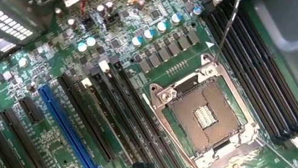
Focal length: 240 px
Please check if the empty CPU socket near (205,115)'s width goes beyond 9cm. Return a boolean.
False

